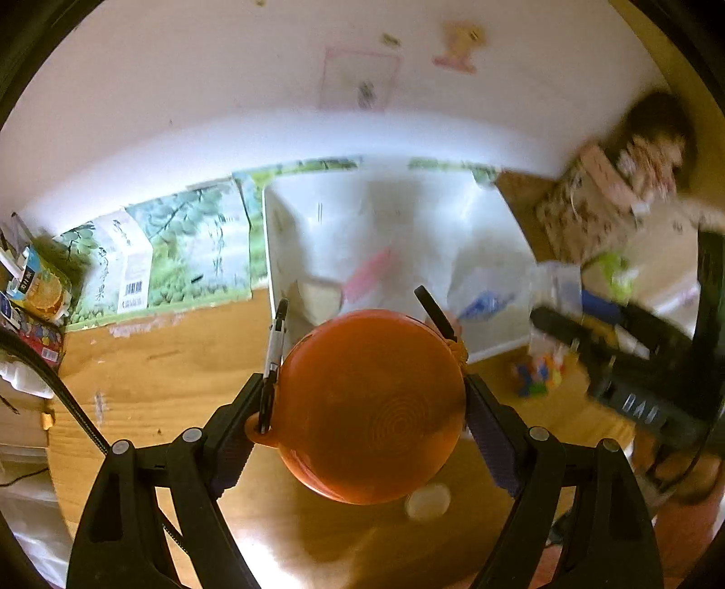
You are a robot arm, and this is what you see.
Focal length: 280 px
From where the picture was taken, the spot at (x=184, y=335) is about 0.28 m away.
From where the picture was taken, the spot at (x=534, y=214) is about 0.46 m away.
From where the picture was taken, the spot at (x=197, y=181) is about 0.25 m away.
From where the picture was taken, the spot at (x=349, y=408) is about 0.08 m away.
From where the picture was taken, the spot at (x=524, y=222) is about 0.45 m away.
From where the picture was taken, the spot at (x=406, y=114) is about 0.25 m away.
